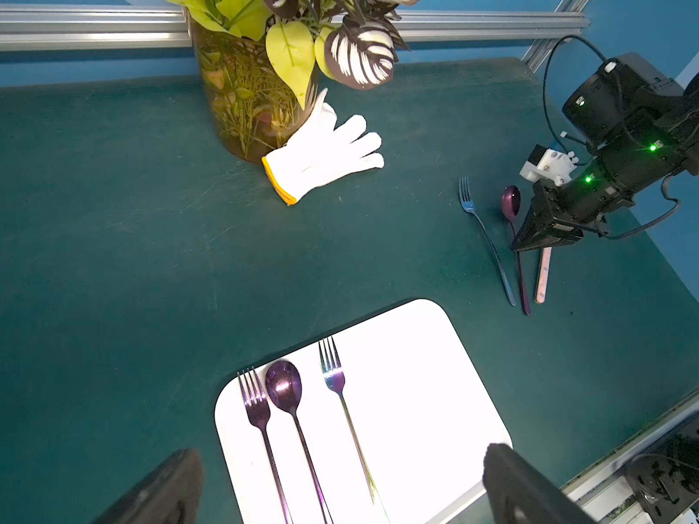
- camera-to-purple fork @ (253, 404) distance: 305 mm
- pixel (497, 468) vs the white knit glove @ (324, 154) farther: The white knit glove @ (324, 154)
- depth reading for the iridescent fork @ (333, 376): 337 mm
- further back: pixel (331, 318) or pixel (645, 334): Pixel (645, 334)
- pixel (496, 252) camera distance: 469 mm
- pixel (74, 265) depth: 321 mm
